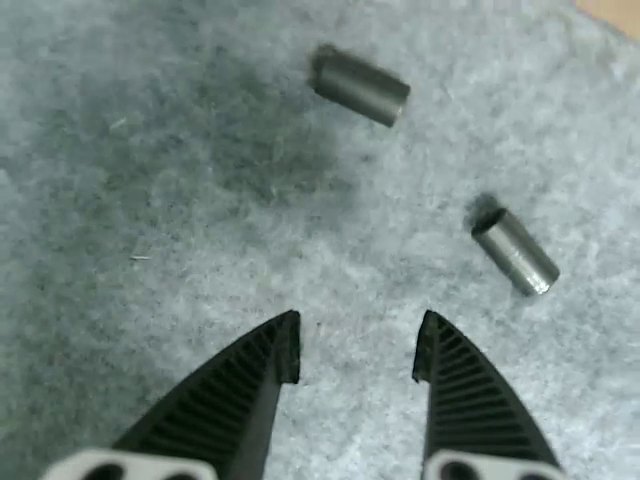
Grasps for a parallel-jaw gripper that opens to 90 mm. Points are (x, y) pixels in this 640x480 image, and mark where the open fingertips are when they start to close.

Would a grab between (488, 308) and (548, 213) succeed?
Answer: Yes

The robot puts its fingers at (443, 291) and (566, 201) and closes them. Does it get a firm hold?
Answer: Yes

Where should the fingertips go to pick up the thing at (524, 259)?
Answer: [[477, 286], [546, 220]]

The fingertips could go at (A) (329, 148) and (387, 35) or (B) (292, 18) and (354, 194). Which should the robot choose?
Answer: A

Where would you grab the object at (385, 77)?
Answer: [[340, 138], [380, 48]]

